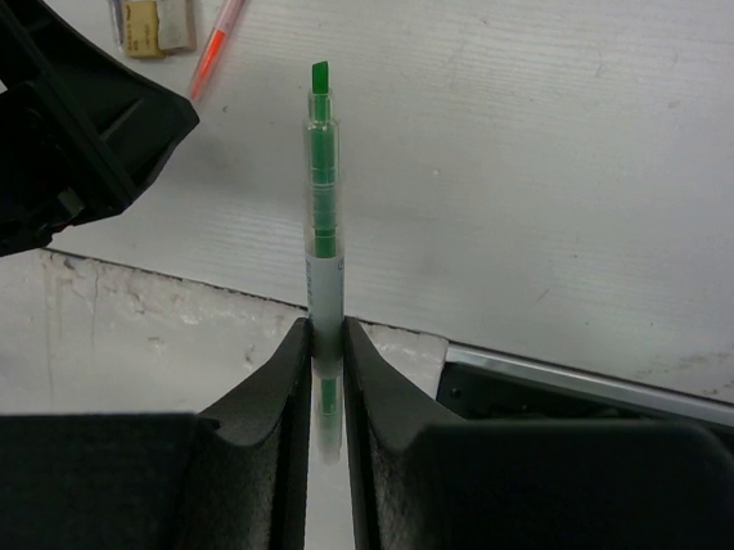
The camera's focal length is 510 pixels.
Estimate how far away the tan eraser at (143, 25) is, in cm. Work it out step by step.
Real size ≈ 3.3 cm
Edges: (143, 0), (145, 56)
Size in the image = sqrt((145 - 143)^2 + (56 - 0)^2) = 56 px
Depth = focal length * real size / size in the image = 510 * 3.3 / 56 = 30.1 cm
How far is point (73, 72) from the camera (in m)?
0.181
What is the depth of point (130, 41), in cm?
31.0
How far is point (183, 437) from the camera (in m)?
0.037
